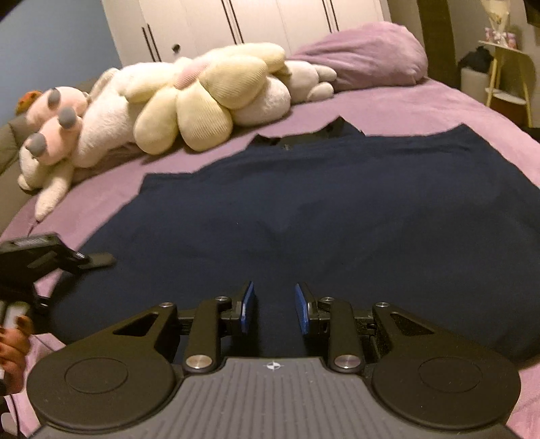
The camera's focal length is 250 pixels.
farther object (point 436,117 | point 351,84) ... point 351,84
point 331,101 observed depth (millimeters) ... 654
viewer distance to point 113,160 (millimeters) ... 823
depth reading for point 188,92 (millimeters) ... 592
